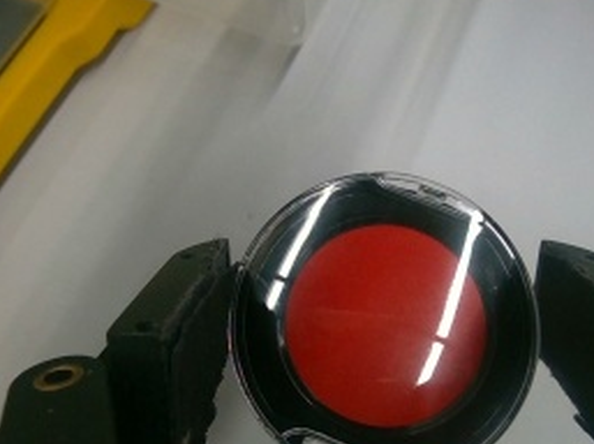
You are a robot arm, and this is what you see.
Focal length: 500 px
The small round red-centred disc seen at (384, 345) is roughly 35mm across.
